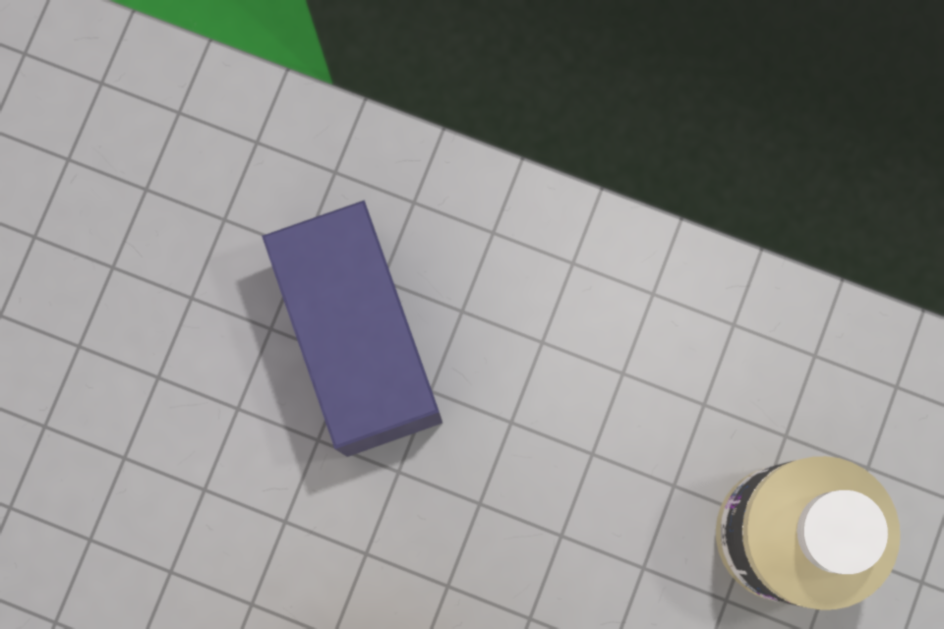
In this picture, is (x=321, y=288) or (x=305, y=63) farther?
(x=305, y=63)

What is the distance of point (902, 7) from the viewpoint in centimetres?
94.4

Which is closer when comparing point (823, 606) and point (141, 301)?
point (823, 606)

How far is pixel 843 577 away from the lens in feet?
1.926

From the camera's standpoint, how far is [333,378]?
2.087ft

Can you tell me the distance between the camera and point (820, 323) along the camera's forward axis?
2.307ft

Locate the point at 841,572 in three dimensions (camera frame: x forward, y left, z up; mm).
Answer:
(569, -132, -93)

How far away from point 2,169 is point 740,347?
0.340 metres

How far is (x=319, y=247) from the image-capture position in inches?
25.34

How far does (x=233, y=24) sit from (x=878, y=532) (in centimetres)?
126.3

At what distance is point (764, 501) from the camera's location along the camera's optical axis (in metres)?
0.605

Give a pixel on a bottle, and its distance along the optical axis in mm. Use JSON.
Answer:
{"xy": [809, 533], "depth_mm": 571}

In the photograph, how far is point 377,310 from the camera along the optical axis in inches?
25.20

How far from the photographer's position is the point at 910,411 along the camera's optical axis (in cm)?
69.8

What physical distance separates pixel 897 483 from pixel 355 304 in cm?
25.1

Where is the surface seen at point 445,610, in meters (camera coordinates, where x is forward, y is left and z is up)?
(0.686, 0.011, -0.128)

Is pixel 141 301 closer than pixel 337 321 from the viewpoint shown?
No

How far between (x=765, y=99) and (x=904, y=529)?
56.6 centimetres
